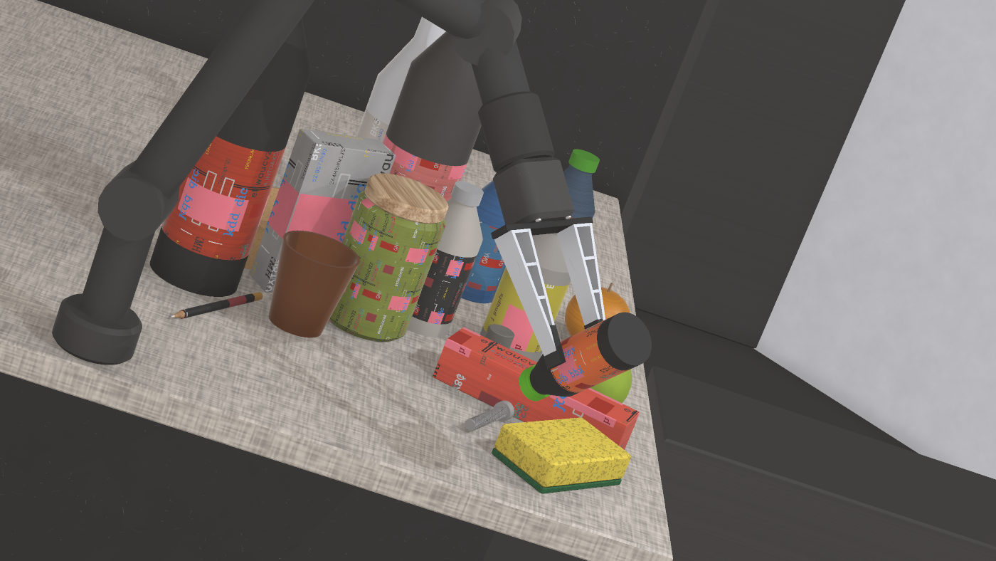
the spot at (306, 485) depth from viewpoint: 10 ft
estimated depth of the bolt at (491, 416): 7 ft
the cup at (309, 282) observed depth: 7 ft
the jar at (389, 255) z distance from camera: 7 ft
camera-to-pen at (218, 305) distance: 7 ft
nearest to cam (the spot at (143, 480)|the spot at (291, 262)): the spot at (291, 262)
